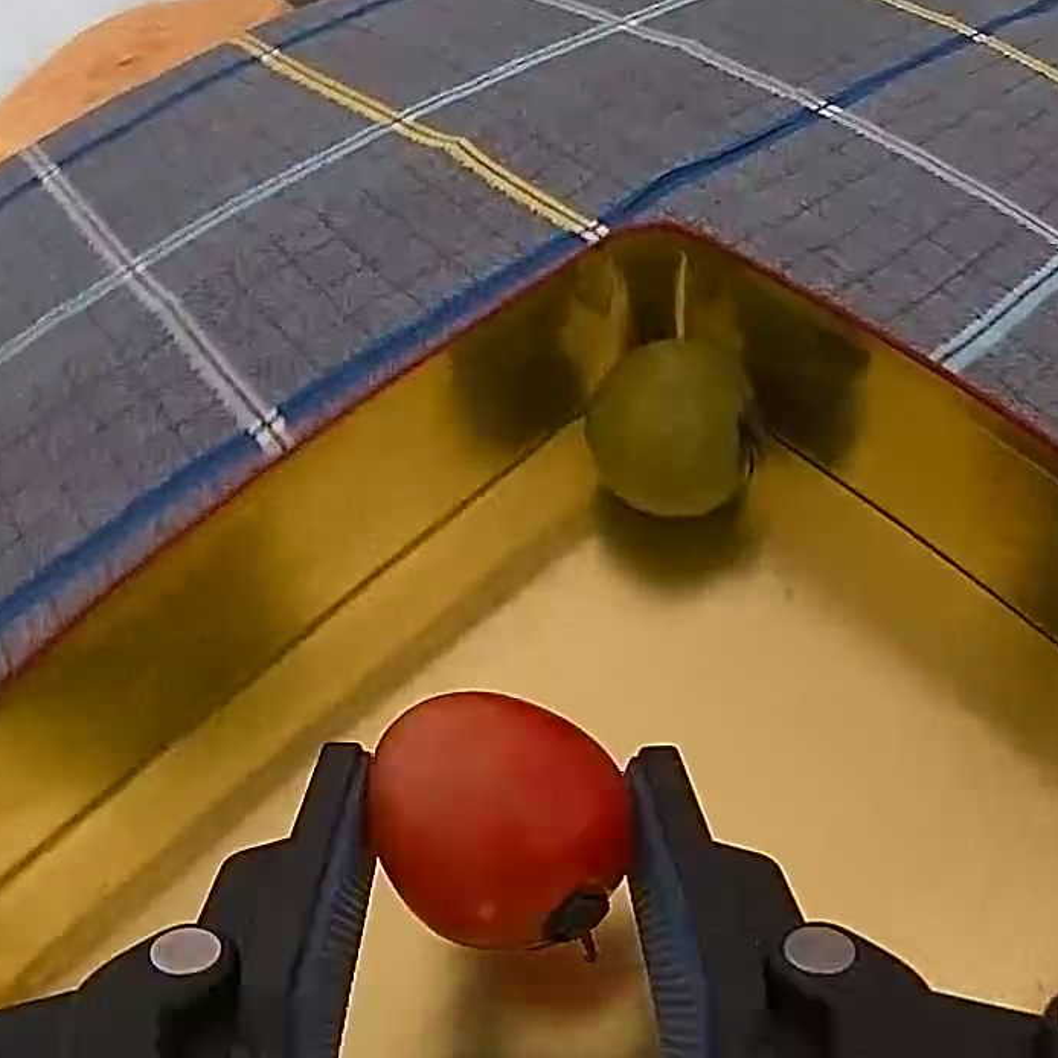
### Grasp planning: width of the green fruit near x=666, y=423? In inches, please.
To fit around the green fruit near x=666, y=423, the fingers should spread 1.4 inches.

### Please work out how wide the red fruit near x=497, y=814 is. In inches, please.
Width-wise, the red fruit near x=497, y=814 comes in at 1.2 inches.

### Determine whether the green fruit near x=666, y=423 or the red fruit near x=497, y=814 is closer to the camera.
Comparing the green fruit near x=666, y=423 with the red fruit near x=497, y=814, the nearer to the camera is the red fruit.

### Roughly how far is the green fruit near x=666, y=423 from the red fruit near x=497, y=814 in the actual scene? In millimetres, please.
From the green fruit near x=666, y=423 to the red fruit near x=497, y=814 it is 106 millimetres.

